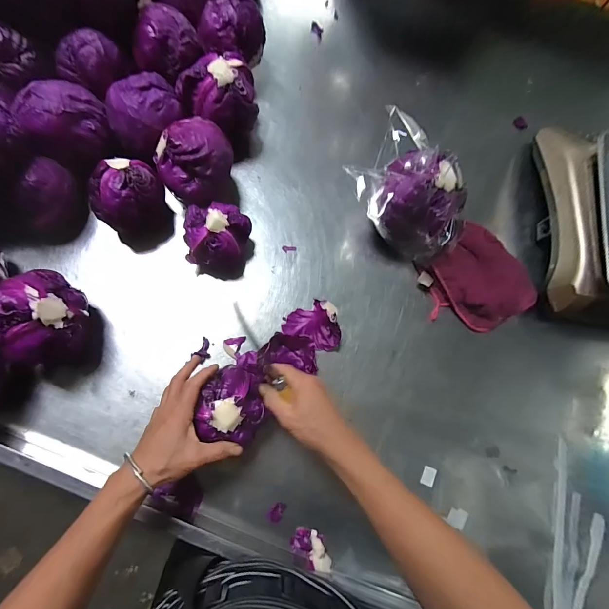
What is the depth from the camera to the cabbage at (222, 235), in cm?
48.8
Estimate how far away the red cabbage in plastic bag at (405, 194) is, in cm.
48.1
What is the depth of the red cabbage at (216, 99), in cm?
51.9
